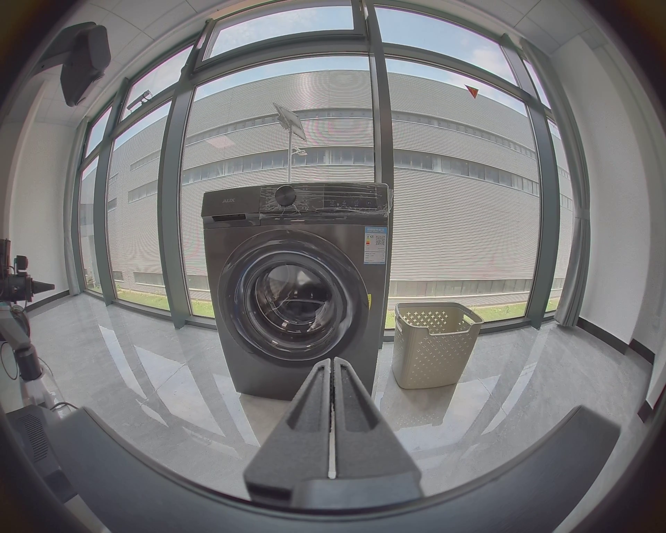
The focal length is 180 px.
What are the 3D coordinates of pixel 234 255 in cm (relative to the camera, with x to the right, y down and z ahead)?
(-30.8, -3.2, 53.6)

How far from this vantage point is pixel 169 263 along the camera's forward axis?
1055 millimetres

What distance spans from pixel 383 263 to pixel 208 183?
50.83 inches

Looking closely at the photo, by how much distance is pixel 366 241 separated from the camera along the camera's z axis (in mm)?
520

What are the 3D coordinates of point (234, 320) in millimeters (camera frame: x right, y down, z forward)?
(-338, 192, 572)

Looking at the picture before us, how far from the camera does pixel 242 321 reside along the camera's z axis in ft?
1.91

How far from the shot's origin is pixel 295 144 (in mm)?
987

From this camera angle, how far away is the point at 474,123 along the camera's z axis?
33.72 inches

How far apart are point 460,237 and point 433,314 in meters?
0.56

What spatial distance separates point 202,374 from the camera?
0.73 meters

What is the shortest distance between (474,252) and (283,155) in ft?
4.62

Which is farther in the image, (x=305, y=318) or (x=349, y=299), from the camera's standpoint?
(x=305, y=318)

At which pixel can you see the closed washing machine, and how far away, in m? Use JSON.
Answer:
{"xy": [298, 292], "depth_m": 0.609}

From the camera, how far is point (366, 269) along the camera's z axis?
1.757 feet

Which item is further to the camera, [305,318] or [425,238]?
[425,238]

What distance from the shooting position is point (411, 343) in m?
0.66

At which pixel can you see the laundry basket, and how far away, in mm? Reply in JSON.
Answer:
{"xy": [429, 354], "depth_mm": 652}

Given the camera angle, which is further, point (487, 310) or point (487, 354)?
point (487, 310)

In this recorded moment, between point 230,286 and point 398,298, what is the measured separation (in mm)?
950
